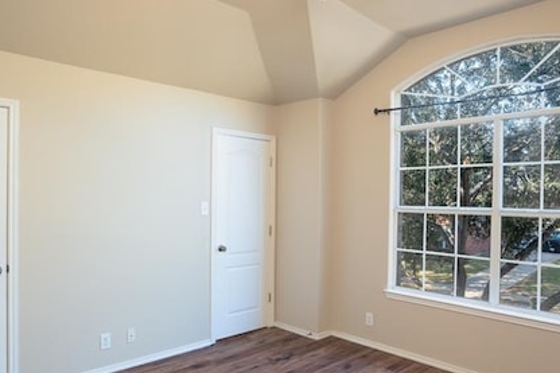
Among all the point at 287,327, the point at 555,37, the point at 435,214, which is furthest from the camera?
the point at 287,327

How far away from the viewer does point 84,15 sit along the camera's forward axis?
305 cm

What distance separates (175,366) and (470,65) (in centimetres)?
363

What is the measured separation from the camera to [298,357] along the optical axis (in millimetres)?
3846

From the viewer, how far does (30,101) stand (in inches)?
125

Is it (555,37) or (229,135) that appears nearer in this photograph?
(555,37)

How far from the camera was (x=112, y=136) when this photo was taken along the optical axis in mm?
3560

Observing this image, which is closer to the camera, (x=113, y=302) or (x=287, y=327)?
(x=113, y=302)

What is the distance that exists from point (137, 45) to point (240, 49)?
90cm

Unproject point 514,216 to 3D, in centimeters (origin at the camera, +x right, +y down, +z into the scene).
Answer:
(186, 24, 332)

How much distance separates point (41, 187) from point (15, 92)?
0.71 meters

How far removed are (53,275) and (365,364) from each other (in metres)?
2.69

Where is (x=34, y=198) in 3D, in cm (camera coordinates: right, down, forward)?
(-182, 9, 317)

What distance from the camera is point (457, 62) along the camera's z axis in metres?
3.71

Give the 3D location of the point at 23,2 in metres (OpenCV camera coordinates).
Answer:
(-1.67, -1.20, 2.82)

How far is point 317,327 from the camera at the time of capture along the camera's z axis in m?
4.33

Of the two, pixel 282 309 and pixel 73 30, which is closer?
pixel 73 30

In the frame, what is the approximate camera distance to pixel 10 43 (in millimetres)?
3024

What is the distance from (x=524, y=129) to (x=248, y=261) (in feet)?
9.45

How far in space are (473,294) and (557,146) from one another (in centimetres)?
135

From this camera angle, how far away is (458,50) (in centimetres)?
361

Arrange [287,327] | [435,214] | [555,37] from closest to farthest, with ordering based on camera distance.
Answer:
[555,37] → [435,214] → [287,327]

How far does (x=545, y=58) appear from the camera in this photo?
321 centimetres
